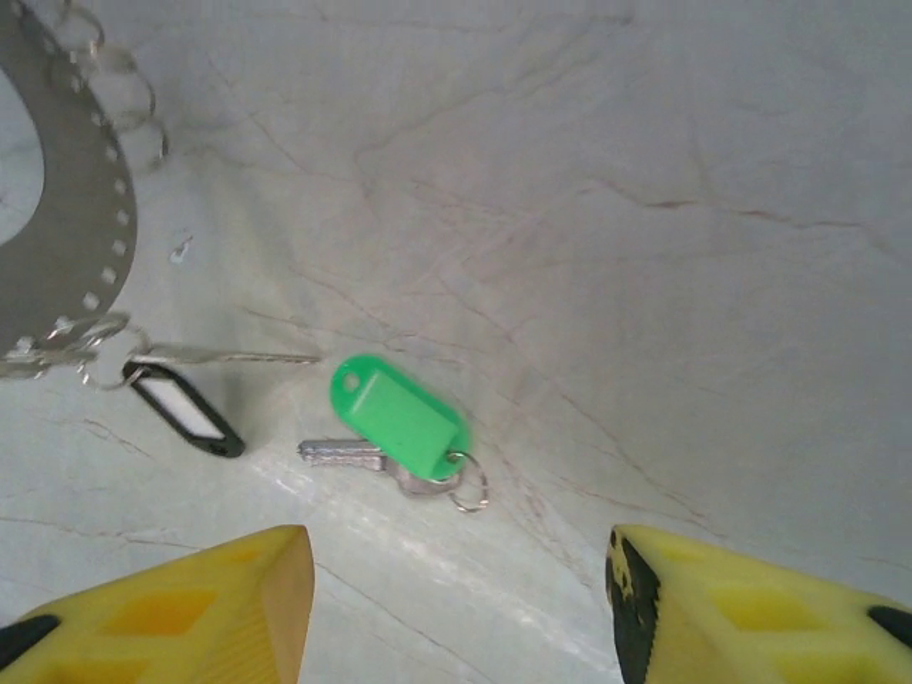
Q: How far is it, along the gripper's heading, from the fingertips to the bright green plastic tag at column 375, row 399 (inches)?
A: That'd be 3.0 inches.
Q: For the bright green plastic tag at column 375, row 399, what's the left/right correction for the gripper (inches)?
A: Probably 1.0 inches left.
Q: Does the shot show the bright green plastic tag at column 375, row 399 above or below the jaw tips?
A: The bright green plastic tag at column 375, row 399 appears above the jaw tips in the shot.
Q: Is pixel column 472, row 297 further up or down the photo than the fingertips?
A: Pixel column 472, row 297 is further up in the photo.
